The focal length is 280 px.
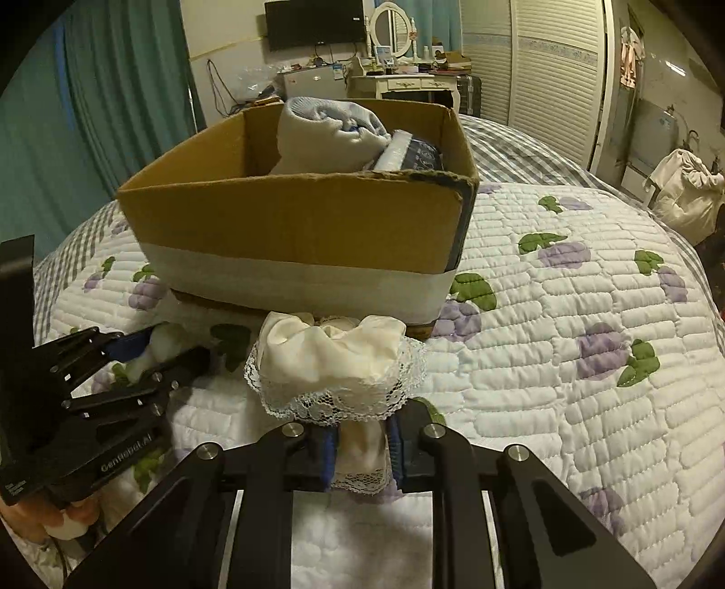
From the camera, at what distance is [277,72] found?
1.273m

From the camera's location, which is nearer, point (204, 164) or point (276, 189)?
point (276, 189)

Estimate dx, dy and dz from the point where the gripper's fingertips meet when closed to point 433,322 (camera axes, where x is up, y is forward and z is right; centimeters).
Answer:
(2.5, 3.8, 4.3)

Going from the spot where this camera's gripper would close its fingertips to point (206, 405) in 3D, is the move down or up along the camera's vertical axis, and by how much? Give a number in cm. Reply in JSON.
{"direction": "down", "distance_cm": 2.7}

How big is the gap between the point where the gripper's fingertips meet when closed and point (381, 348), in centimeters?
4.6

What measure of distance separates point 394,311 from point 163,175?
202 mm

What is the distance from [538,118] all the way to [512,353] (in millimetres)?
2385

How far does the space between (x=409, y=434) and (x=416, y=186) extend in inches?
3.41

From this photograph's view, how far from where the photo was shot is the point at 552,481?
50mm

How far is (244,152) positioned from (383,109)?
157 millimetres

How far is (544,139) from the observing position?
1560 mm

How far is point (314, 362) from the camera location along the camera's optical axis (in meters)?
0.085

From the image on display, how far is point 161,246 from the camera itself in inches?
5.65

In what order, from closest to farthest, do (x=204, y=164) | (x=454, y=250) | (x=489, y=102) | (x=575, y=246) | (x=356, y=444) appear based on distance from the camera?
1. (x=356, y=444)
2. (x=454, y=250)
3. (x=575, y=246)
4. (x=204, y=164)
5. (x=489, y=102)

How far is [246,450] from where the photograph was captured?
72 mm

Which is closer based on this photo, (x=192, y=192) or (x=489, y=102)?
(x=192, y=192)

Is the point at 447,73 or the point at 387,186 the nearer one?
the point at 387,186

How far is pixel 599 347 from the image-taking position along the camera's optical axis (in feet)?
0.430

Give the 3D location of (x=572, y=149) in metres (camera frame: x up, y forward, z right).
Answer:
(1.141, 1.385, 1.564)

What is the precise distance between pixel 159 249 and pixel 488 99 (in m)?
2.729

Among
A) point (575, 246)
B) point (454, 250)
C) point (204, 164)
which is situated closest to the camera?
point (454, 250)

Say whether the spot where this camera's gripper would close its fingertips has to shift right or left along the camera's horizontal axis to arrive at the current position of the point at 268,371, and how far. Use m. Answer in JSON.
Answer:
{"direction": "left", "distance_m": 0.032}

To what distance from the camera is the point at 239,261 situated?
13.8 cm

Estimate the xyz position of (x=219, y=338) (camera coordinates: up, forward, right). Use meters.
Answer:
(-0.025, 0.182, -0.103)

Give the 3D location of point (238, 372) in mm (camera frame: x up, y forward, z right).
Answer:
(-44, 163, -79)

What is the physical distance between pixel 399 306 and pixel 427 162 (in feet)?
0.326

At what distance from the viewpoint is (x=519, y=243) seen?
21.1 centimetres
